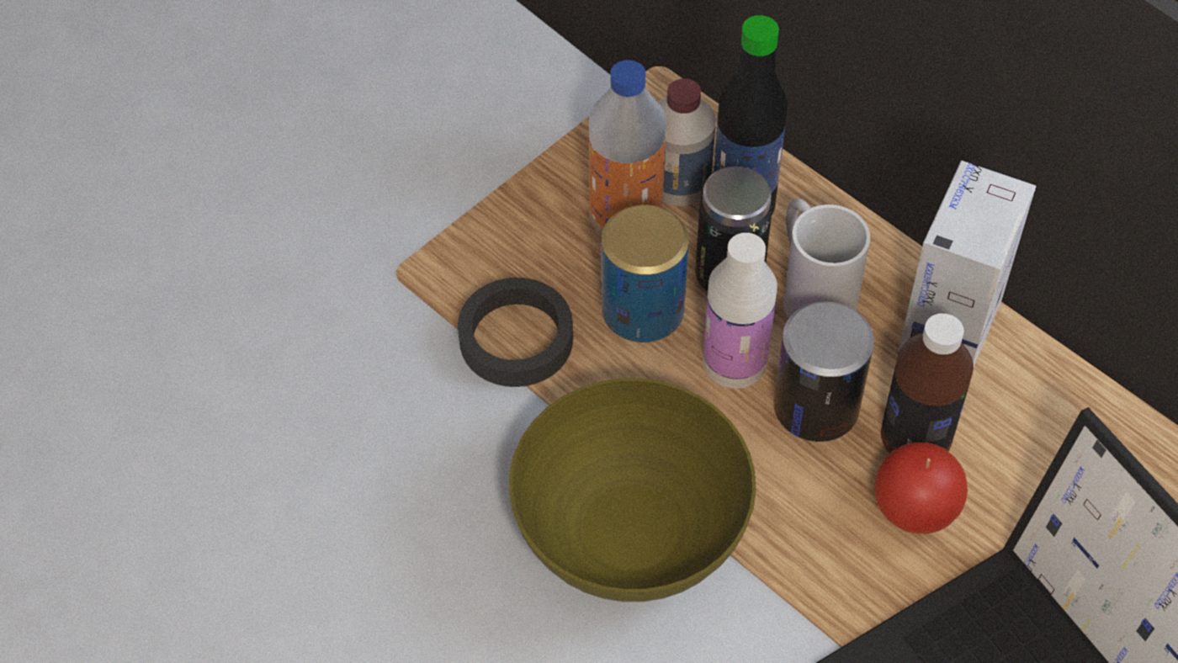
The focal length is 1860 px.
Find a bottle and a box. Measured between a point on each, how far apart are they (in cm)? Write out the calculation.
Bottle: pixel (753, 107), depth ≈ 159.0 cm
Box: pixel (969, 253), depth ≈ 148.8 cm
Gap across the image ≈ 20.9 cm
Depth gap = 159.0 - 148.8 = 10.2 cm
Distance = √(gap across the image² + depth gap²) = √(20.9² + 10.2²) = 23.3 cm
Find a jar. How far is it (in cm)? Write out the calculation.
Pixel: (730, 215)
Opposite edges: (698, 227), (769, 232)
Size in pixels = √((769 - 698)² + (232 - 227)²) = 71 px
Actual size ≈ 6.0 cm
Distance from the camera = focal length × actual size / size in pixels = 1860 × 6.0 / 71 = 157.2 cm
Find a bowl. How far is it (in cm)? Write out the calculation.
Pixel: (632, 489)
Opposite edges: (549, 404), (714, 570)
Size in pixels = √((714 - 549)² + (570 - 404)²) = 234 px
Actual size ≈ 18.9 cm
Distance from the camera = focal length × actual size / size in pixels = 1860 × 18.9 / 234 = 150.2 cm
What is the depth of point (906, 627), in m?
1.473
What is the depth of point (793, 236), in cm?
158.4
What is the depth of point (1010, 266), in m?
1.595
